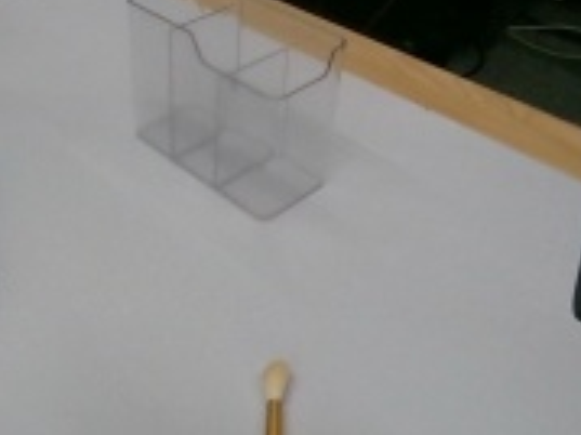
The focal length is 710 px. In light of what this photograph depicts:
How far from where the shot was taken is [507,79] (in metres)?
1.894

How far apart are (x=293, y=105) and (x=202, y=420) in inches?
6.56

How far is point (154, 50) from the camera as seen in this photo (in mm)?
418

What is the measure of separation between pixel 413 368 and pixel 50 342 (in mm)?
177

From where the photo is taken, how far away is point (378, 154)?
1.595ft

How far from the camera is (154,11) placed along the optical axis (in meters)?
0.429

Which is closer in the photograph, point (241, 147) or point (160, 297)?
point (160, 297)

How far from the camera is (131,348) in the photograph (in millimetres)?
346

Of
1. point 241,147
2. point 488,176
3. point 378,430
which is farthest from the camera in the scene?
point 488,176

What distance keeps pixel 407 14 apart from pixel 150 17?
1.359 m

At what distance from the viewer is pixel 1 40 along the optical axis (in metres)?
0.565

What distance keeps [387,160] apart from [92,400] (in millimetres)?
255

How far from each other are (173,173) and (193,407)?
6.87 inches

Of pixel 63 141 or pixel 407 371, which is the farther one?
pixel 63 141

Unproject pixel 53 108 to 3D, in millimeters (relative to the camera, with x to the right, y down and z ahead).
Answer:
(-174, -79, 497)

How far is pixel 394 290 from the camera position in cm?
39.2

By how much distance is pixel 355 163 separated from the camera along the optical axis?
1.560ft

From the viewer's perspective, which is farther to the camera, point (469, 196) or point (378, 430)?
point (469, 196)

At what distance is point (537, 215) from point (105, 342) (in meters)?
0.271

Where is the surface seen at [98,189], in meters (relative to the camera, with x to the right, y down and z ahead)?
(-0.121, -0.017, 0.433)

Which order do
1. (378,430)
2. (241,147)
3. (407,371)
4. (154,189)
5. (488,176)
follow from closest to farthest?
(378,430) < (407,371) < (241,147) < (154,189) < (488,176)

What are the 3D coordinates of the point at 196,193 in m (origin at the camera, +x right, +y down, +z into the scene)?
(-0.060, -0.016, 0.440)

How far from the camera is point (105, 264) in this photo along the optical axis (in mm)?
386
